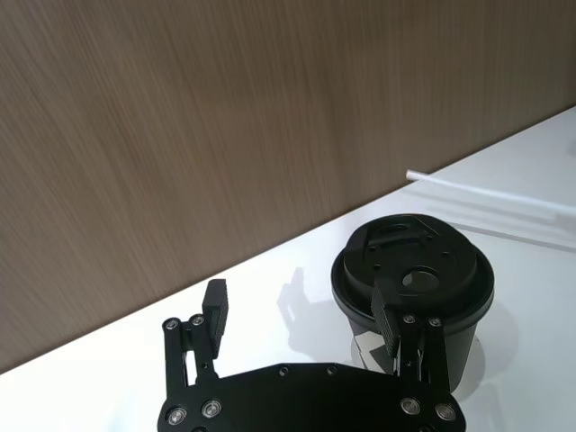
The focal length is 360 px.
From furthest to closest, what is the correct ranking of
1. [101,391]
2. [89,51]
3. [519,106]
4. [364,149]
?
[519,106] > [364,149] > [101,391] > [89,51]

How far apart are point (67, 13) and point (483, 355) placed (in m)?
0.39

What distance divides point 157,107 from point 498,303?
327 mm

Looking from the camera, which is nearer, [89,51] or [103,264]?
[89,51]

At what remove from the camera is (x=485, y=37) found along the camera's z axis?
445 millimetres

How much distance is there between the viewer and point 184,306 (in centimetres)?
37.1

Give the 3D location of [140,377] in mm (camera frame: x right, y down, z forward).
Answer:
(-127, 139, 305)

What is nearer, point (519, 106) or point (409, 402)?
point (409, 402)

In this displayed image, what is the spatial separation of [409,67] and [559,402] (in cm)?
35.4

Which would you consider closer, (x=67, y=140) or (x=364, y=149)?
(x=67, y=140)

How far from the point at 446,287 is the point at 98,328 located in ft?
1.15

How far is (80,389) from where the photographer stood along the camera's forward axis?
304mm

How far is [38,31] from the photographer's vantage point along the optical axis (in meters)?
0.26

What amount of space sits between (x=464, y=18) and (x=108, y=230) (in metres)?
0.47

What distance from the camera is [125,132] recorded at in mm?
311

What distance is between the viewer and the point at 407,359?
0.13 meters

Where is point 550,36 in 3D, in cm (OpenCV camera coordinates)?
(37.2, -25.6, 49.6)

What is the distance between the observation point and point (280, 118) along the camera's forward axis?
0.37 meters

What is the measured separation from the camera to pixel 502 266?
11.95 inches

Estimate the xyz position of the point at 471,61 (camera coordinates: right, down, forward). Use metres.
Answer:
(0.237, -0.201, 0.451)

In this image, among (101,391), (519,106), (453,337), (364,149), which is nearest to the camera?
(453,337)

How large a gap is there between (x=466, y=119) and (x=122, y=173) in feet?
1.45

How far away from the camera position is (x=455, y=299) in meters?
0.17
